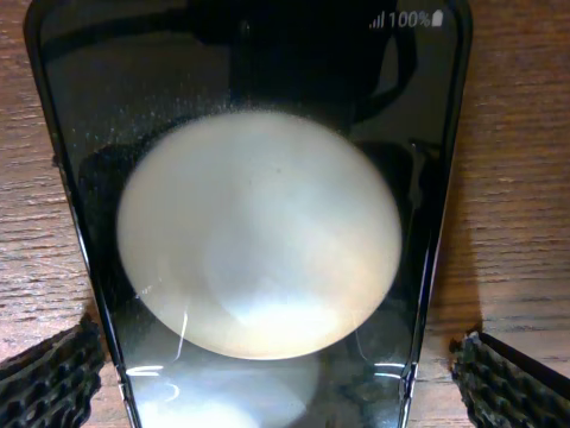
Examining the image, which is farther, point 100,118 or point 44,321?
point 44,321

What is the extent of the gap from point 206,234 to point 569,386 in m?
0.07

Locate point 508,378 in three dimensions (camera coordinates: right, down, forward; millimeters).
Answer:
(46, 34, 78)

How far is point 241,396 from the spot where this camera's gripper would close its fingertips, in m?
0.02

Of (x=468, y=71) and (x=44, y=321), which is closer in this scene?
(x=468, y=71)

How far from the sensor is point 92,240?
78mm

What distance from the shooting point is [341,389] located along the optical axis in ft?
0.32

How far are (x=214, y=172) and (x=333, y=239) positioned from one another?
0.03 meters

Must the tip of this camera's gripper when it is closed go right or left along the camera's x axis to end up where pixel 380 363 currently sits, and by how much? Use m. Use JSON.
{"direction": "right", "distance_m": 0.023}

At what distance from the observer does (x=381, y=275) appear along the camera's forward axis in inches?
3.16

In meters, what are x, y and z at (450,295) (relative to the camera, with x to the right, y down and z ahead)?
(0.040, 0.019, 0.092)

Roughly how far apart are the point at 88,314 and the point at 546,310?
0.11m

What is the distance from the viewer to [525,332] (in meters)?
0.10

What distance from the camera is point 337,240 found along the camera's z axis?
2.99 inches

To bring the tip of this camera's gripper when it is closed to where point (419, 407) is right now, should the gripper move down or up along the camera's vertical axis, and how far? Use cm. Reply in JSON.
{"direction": "down", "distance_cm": 2.0}

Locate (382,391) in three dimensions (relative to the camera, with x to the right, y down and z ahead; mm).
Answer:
(25, 45, 97)

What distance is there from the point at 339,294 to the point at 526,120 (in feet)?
0.17

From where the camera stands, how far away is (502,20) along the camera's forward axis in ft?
0.23

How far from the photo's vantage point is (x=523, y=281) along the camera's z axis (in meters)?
0.09

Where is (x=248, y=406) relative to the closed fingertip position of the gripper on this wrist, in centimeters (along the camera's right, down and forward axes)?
(-0.9, 1.5, 0.3)

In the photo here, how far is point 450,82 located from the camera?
0.07 m

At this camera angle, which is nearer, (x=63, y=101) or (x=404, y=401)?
(x=63, y=101)

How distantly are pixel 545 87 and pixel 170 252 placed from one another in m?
0.08

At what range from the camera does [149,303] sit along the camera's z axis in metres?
0.08

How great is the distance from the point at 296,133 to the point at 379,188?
0.02 metres
